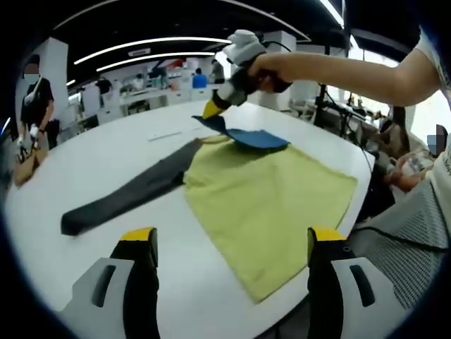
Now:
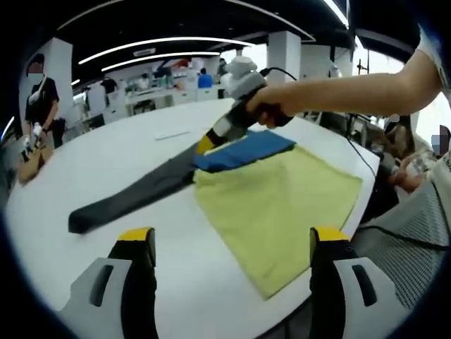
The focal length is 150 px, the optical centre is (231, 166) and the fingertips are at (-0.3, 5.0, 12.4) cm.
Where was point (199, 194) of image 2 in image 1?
[189, 195]
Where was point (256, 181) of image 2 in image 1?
[247, 181]
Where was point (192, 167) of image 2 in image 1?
[182, 168]
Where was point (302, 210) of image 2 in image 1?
[295, 211]
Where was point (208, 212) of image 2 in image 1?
[199, 213]
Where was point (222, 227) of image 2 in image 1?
[212, 229]
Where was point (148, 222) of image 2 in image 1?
[142, 223]
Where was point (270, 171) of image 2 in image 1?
[262, 172]
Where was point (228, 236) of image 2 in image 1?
[219, 239]
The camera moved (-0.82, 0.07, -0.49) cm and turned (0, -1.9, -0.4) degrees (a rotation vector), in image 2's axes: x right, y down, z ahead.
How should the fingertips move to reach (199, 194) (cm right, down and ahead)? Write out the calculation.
Match in image 1: (189, 195)
Lens distortion: small
Corrected for the turn = (189, 195) rotated by (0, 1.9, 0.4) degrees = (194, 194)
Parallax in x = 194 − 199 = -5 px, too small to triangulate
Estimated depth ≈ 27.6 cm
Right of the camera = (x − centre x) × depth ÷ focal length = (199 − 231) × 27.6 ÷ 150 = -5.9 cm
Down from the camera = (y − centre y) × depth ÷ focal length = (194 − 166) × 27.6 ÷ 150 = 5.2 cm
From the fingertips = (right, down, depth) − fingertips = (-5.9, 5.2, 27.6) − (-0.3, 5.0, 12.4) = (-5.6, 0.2, 15.2) cm
Between the fingers? no
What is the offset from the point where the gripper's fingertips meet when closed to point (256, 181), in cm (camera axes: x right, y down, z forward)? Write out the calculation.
Match in image 1: (247, 181)
Lens distortion: small
Corrected for the turn = (247, 181) rotated by (0, 1.9, 0.4) degrees = (252, 181)
Parallax in x = 252 − 256 = -4 px, too small to triangulate
Estimated depth ≈ 30.6 cm
Right of the camera ≈ 5.0 cm
Down from the camera ≈ 2.9 cm
From the fingertips = (right, down, depth) − fingertips = (5.0, 2.9, 30.6) − (-0.3, 5.0, 12.4) = (5.3, -2.1, 18.2) cm
Between the fingers? no
